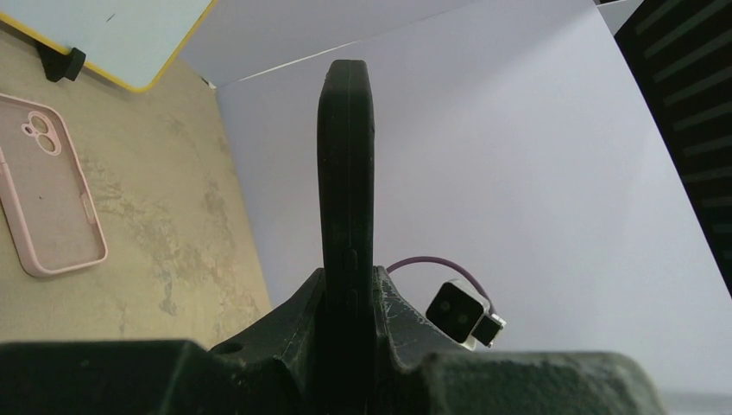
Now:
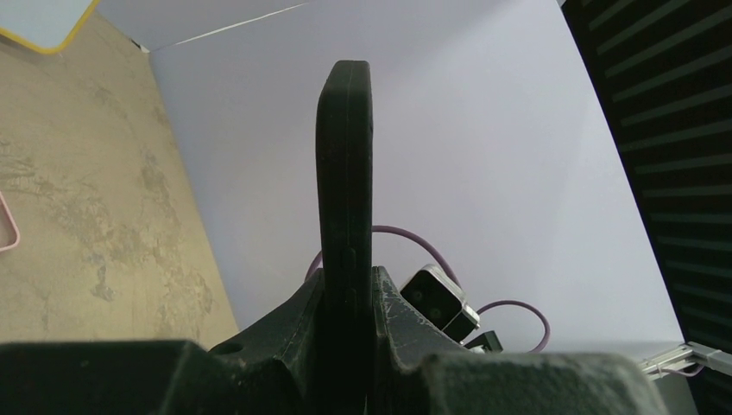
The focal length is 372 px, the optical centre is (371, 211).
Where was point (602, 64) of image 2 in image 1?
[659, 92]
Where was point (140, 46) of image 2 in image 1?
[208, 83]
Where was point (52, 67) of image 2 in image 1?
[139, 103]
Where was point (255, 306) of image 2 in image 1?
hidden
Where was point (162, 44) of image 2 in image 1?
[227, 81]
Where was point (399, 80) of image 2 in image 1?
[447, 111]
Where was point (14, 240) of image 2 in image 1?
[103, 255]
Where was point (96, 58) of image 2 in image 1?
[173, 94]
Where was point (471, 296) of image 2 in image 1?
[520, 330]
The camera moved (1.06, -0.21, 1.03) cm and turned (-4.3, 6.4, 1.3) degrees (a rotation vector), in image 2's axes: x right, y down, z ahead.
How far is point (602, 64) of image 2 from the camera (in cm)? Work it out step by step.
In image 1: (659, 92)
Lens distortion: small
With the camera's turn undone = (659, 92) rotated by (4.3, -6.4, -1.3) degrees = (601, 65)
Disparity in x = 601 - 602 = -1 px, too small to triangulate
Depth by eye ≈ 221.8 cm
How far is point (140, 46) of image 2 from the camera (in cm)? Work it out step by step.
In image 1: (208, 83)
Lens distortion: small
With the camera's turn undone = (208, 83) rotated by (4.3, -6.4, -1.3) degrees = (146, 47)
Disparity in x = 146 - 140 = 6 px, too small to triangulate
Depth by eye ≈ 76.9 cm
